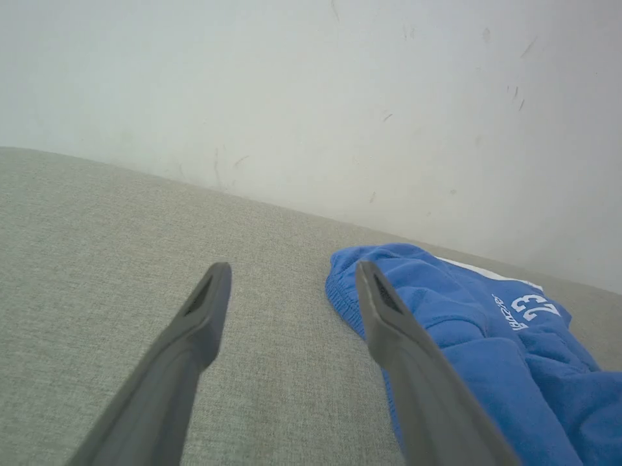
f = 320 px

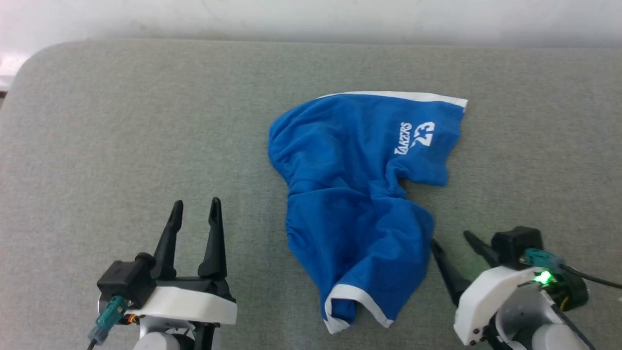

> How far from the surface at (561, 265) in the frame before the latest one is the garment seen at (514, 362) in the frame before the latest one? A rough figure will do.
approx. 0.60 meters
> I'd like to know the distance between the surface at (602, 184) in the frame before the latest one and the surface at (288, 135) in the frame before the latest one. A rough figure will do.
approx. 0.52 meters
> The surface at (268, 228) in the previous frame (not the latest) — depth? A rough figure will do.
approx. 0.34 meters
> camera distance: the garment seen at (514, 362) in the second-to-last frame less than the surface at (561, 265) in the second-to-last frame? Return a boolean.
true
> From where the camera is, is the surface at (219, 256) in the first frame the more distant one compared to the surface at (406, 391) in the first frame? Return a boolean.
true
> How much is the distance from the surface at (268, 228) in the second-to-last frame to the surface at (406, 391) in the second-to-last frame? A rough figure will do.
approx. 0.28 meters
